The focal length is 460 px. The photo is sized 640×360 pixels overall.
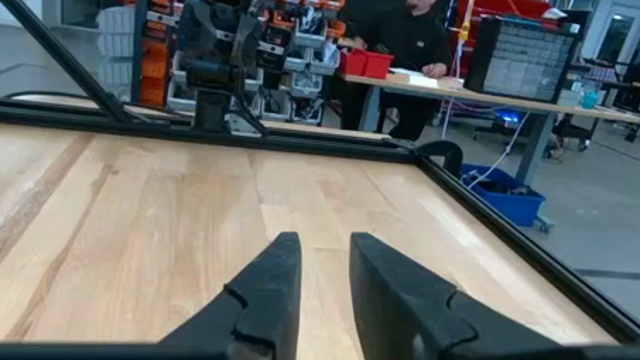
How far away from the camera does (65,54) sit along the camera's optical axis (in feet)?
2.065

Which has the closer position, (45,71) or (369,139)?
(369,139)

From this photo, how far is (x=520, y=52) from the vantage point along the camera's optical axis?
8.015 ft

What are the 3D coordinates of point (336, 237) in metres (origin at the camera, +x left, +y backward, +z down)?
(-0.017, -0.517, 0.064)

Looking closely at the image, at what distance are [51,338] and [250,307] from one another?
0.983ft

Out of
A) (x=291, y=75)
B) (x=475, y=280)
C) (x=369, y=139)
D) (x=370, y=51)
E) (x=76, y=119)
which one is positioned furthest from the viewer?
(x=370, y=51)

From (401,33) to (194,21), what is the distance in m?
2.165

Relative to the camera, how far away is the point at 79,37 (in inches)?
165.78

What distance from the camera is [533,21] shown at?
7.917ft

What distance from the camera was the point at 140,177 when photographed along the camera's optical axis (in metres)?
0.563

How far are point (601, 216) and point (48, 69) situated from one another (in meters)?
4.204

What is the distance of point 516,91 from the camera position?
253.7cm

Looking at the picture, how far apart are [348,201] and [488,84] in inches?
82.79

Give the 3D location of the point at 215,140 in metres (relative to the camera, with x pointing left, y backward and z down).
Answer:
(0.170, -0.730, -0.064)

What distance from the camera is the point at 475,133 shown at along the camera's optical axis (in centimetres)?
445.3

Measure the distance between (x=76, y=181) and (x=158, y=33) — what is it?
2.034m

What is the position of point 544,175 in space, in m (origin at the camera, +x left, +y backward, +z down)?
(-1.895, -4.083, -0.038)

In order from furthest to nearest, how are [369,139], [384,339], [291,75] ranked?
[291,75] > [369,139] > [384,339]

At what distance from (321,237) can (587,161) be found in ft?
16.726

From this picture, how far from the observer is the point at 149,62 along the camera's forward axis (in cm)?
235.5

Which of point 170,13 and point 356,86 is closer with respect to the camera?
point 170,13

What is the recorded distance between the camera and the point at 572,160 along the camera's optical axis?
4.745 meters
